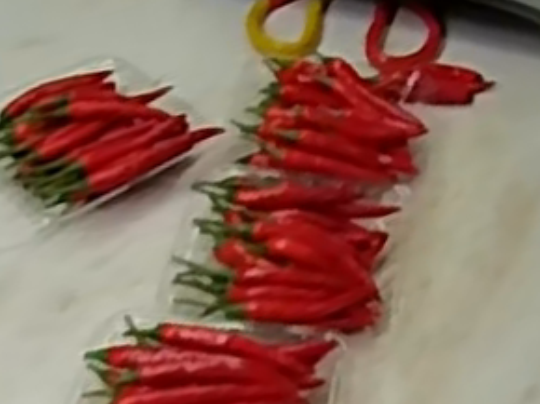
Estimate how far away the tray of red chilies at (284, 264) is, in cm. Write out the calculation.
Edges: (175, 272), (382, 304)
True size ≈ 11.6 cm
Size in the image = √((382 - 175)² + (304 - 272)²) = 209 px
Focal length ≈ 1160 px
Distance = focal length × true size / size in the image = 1160 × 11.6 / 209 = 64.4 cm
